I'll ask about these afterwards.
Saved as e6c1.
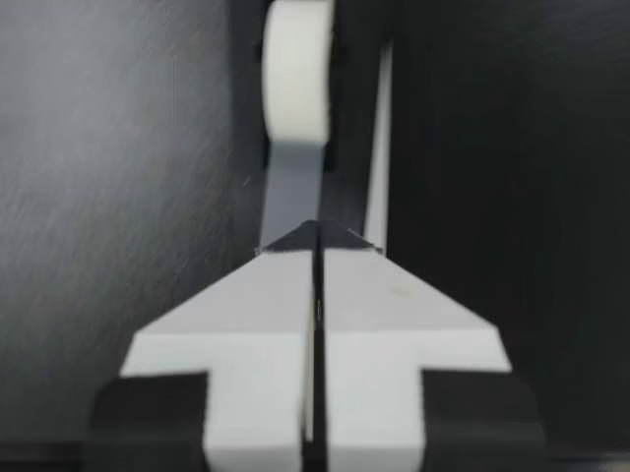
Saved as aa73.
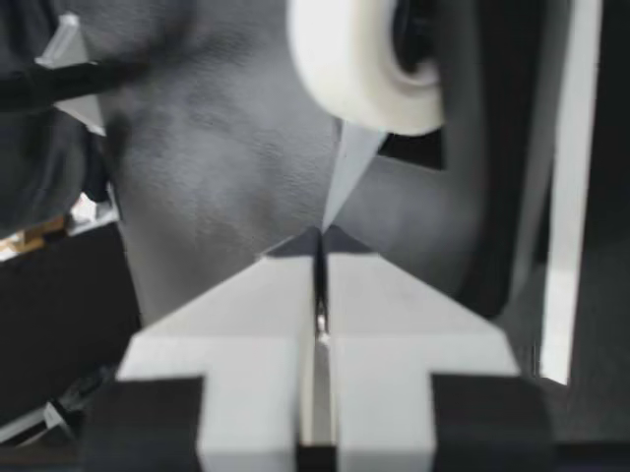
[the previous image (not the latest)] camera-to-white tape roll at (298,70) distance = 20.5 centimeters
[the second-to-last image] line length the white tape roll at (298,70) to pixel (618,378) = 19.0 centimeters
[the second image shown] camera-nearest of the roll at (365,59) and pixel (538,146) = the roll at (365,59)
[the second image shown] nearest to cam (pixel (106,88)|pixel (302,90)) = pixel (302,90)
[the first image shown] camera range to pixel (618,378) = 27.0 centimeters
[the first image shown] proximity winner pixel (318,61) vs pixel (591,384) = pixel (318,61)
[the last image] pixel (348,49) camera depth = 13.3 centimeters
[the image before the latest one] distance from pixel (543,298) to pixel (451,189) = 6.2 centimeters
